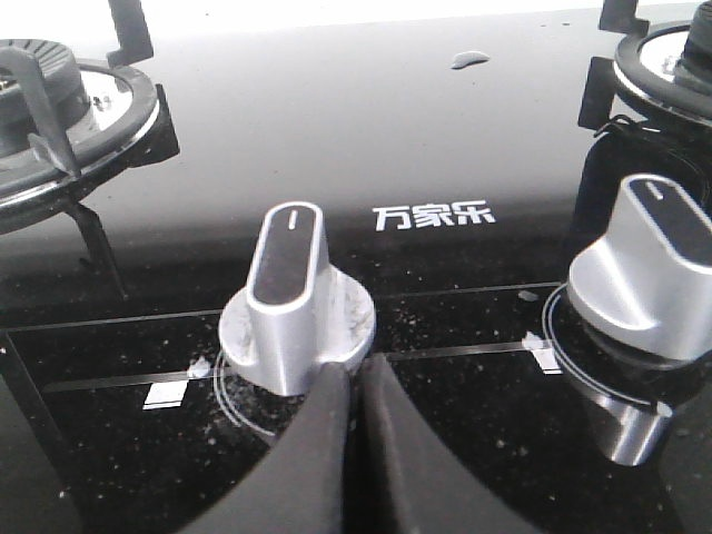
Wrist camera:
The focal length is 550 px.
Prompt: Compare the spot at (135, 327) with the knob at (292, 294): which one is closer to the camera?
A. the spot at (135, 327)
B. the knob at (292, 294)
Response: B. the knob at (292, 294)

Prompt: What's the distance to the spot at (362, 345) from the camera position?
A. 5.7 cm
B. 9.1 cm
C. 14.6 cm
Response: C. 14.6 cm

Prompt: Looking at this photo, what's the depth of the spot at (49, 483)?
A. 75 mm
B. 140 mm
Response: B. 140 mm

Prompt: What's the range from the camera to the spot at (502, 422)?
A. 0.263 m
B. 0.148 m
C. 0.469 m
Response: B. 0.148 m

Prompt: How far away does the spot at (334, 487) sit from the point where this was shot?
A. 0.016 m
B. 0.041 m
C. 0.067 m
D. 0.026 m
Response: C. 0.067 m

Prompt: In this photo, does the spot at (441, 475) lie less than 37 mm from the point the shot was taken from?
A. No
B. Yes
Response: A. No

